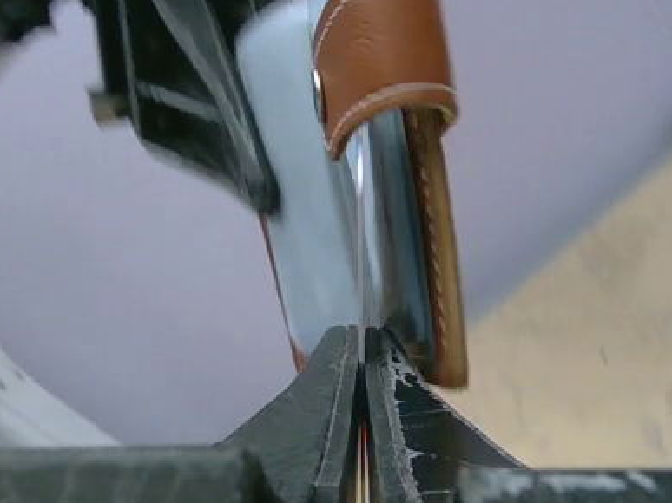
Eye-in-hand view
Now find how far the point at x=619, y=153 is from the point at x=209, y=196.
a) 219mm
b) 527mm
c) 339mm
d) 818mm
b)
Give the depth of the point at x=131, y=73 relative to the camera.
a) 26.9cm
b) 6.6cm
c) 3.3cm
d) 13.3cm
a)
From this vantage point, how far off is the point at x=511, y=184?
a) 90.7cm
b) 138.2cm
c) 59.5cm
a)
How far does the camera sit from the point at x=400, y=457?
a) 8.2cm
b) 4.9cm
a)
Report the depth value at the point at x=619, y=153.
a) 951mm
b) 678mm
a)
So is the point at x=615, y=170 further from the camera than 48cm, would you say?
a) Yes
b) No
a)
